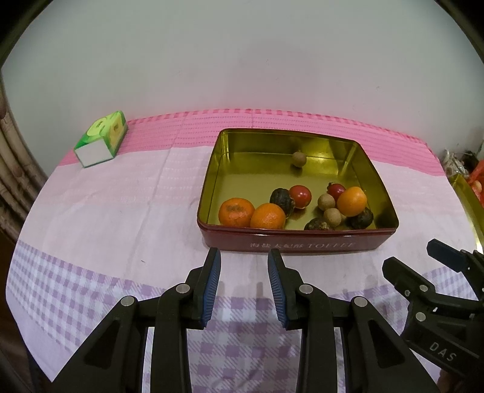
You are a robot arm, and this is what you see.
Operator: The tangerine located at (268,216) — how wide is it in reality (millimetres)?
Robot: 33 mm wide.
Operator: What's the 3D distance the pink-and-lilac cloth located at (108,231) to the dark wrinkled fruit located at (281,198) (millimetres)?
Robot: About 244 mm.
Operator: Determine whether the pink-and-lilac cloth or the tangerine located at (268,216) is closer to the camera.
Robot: The closer one is the tangerine.
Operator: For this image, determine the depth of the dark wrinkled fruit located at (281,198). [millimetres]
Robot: The dark wrinkled fruit located at (281,198) sits about 203 mm away.
